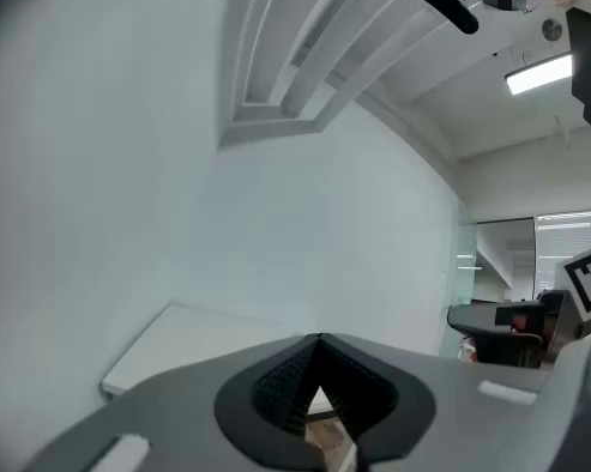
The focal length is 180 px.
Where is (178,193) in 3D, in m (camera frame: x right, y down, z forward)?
(-0.397, -0.146, 0.568)

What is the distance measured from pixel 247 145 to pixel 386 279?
119.2 cm

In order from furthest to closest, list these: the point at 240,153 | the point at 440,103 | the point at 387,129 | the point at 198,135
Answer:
the point at 440,103 > the point at 387,129 > the point at 240,153 > the point at 198,135

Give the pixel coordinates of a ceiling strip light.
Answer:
(540, 74)

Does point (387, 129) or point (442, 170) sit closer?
point (387, 129)

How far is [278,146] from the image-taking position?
943mm

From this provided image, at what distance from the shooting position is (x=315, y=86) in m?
0.763

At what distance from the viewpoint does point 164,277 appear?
2.045 ft

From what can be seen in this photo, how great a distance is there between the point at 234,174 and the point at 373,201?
865 millimetres

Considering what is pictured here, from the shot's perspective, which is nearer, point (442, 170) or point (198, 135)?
point (198, 135)

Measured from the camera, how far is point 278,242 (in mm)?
905

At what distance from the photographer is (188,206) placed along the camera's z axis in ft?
2.512

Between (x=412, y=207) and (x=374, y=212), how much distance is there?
1.520 ft

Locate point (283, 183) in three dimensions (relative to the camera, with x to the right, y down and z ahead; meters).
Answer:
(-0.065, -0.272, 0.938)

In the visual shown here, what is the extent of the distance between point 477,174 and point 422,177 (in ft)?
5.231

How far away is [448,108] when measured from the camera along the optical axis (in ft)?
5.004

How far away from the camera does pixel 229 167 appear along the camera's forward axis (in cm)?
85.1

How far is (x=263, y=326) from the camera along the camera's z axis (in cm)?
83.8

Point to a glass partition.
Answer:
(504, 261)
